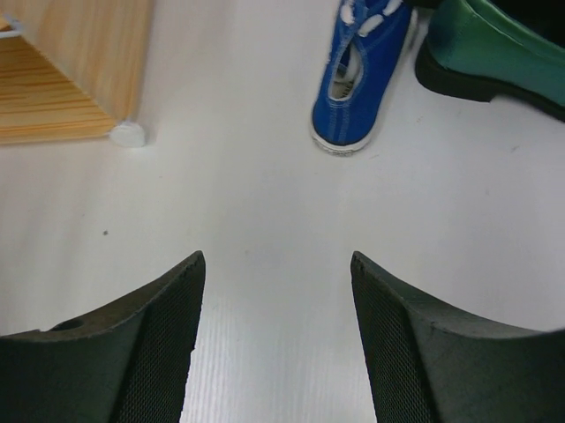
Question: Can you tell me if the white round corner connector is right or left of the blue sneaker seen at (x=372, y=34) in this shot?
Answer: Left

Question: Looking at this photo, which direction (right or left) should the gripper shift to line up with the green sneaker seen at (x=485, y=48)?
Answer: Right

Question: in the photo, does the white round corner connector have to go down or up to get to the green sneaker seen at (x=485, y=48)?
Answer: Up

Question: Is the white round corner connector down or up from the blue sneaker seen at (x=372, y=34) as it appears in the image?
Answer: Down

